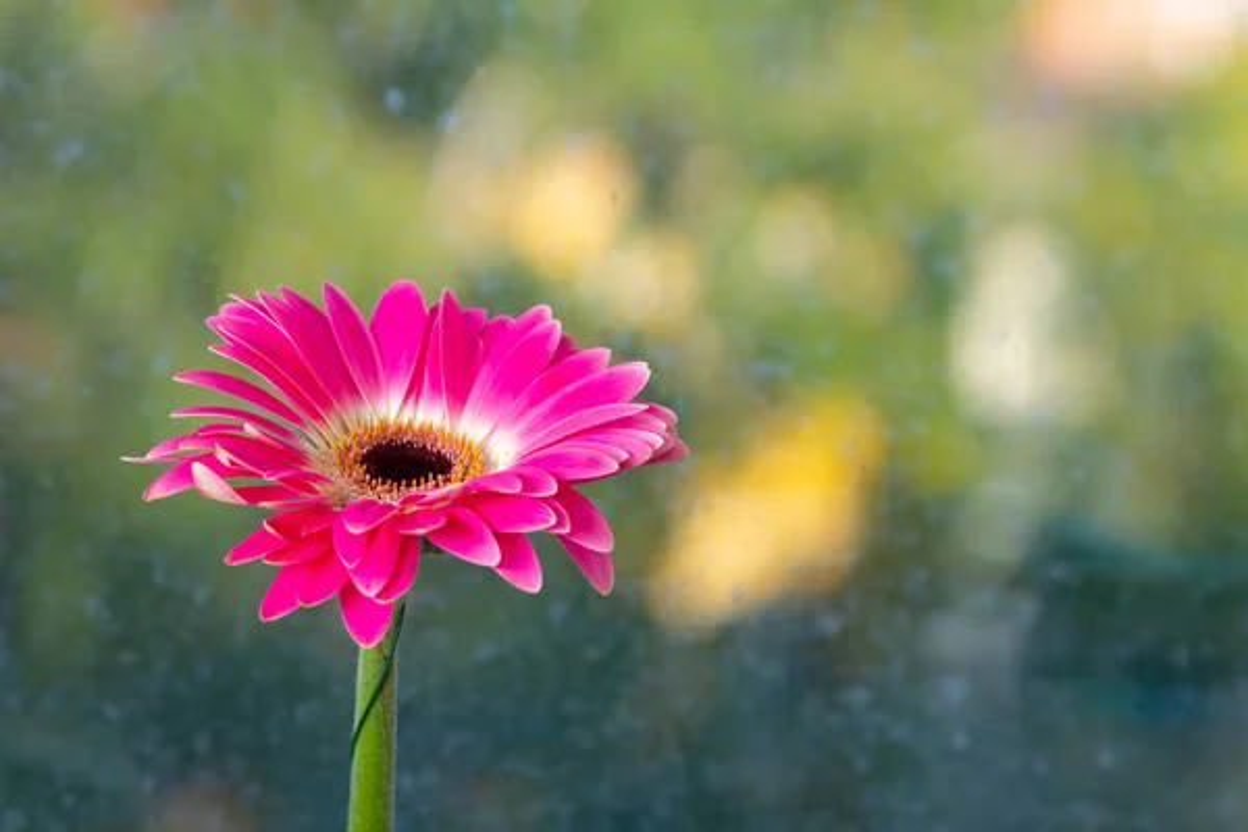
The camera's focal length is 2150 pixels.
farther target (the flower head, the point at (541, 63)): The point at (541, 63).
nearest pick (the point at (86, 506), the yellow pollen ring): The yellow pollen ring.
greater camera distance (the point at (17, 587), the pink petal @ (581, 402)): The point at (17, 587).
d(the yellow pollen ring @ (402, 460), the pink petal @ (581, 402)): 3.4cm.
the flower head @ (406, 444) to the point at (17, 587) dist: 15.8cm.
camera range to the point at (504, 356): 39.5cm.
